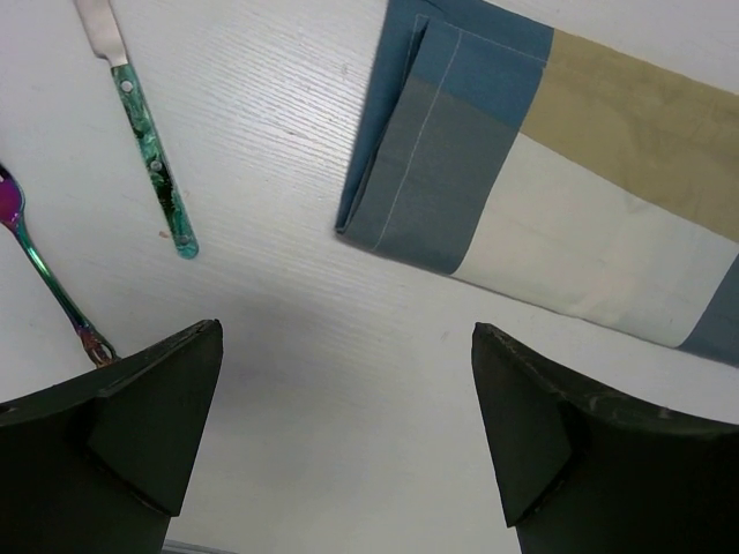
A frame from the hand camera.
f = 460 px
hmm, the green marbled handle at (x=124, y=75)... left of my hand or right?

left

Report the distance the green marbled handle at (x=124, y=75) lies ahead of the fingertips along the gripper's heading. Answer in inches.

6.9

